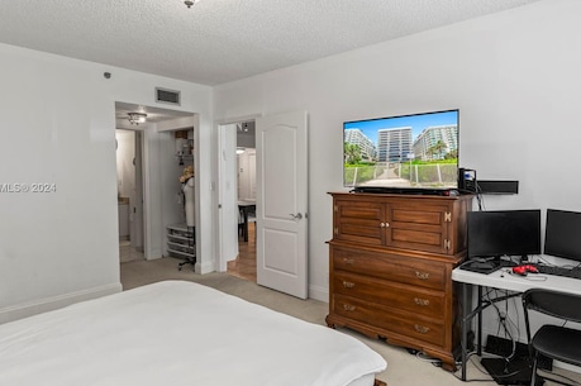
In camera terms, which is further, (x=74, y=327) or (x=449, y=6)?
(x=449, y=6)

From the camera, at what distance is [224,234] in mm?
5499

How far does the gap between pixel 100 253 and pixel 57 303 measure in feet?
2.02

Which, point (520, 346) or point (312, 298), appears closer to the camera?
point (520, 346)

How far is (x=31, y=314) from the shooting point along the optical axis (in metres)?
3.73

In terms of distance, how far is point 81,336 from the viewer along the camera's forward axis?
1.89 metres

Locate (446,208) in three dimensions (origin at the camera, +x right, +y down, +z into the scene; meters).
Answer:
(1.10, 0.11, 2.66)

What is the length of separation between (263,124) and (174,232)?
269cm

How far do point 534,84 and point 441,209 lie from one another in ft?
3.77

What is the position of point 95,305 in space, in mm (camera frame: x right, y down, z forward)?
(-1159, 671, 2306)

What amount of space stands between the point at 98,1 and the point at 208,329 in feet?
7.71

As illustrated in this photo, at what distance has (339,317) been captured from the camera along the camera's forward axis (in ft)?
10.8

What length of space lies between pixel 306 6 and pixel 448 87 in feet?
4.46

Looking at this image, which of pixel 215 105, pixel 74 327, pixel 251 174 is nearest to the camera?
pixel 74 327

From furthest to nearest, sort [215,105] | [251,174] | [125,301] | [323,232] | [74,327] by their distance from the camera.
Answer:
1. [251,174]
2. [215,105]
3. [323,232]
4. [125,301]
5. [74,327]

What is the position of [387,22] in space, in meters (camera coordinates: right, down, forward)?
(0.79, -1.38, 3.05)

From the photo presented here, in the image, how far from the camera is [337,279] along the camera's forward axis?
332cm

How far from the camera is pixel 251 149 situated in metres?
10.2

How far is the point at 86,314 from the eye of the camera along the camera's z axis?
85.3 inches

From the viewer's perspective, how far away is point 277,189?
4500 millimetres

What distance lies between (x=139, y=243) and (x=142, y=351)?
564 cm

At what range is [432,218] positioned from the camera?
8.96 ft

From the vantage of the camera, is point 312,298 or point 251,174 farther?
point 251,174
